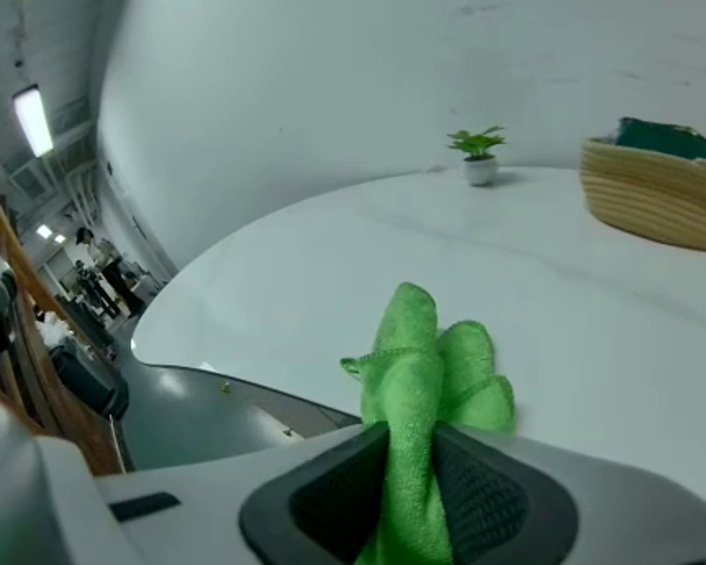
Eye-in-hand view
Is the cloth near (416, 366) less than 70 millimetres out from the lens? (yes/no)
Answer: no
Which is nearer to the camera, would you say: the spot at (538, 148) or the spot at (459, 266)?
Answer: the spot at (459, 266)
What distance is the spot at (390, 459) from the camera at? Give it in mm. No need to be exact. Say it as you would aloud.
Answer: eighty-nine millimetres
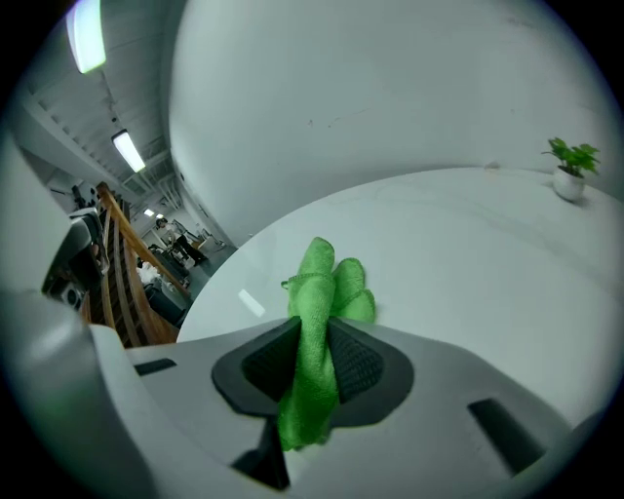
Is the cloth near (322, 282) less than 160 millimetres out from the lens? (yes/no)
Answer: yes
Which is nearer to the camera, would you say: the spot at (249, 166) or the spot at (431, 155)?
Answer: the spot at (431, 155)
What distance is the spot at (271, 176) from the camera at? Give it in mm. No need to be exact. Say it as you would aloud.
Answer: six hundred eighty-three millimetres
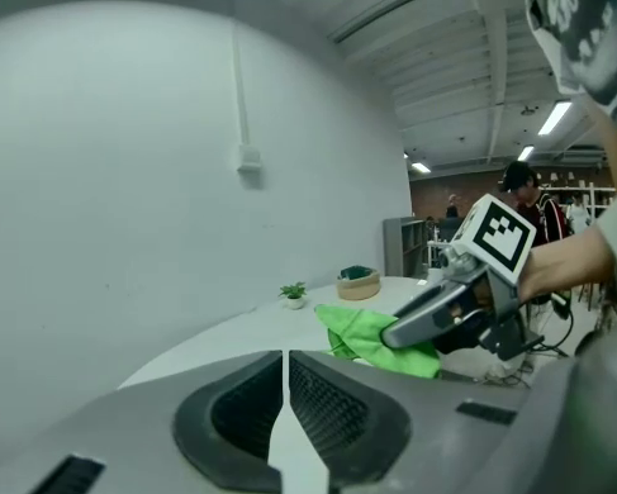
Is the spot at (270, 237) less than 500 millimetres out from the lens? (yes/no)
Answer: no
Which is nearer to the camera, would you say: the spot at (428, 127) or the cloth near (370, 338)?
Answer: the cloth near (370, 338)
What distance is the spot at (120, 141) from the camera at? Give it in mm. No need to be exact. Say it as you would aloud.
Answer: three hundred eighty-one millimetres
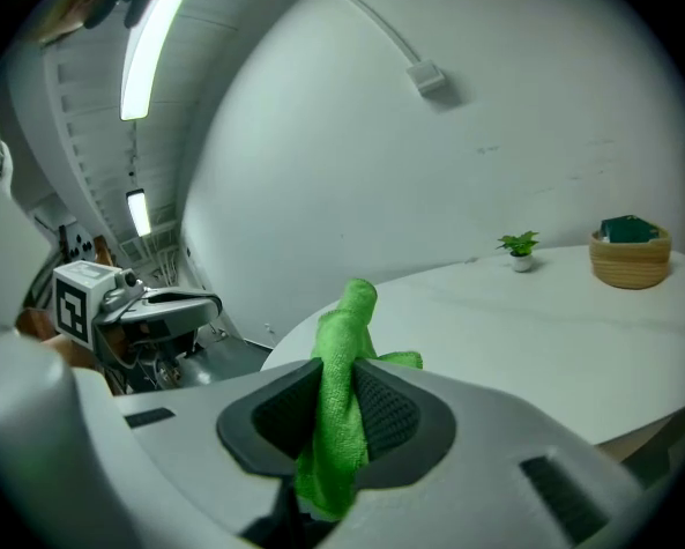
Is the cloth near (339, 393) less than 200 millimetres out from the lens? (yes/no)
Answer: yes
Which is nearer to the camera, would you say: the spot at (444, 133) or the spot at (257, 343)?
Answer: the spot at (444, 133)
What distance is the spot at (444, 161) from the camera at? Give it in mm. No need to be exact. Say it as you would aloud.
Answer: four hundred thirty-eight millimetres
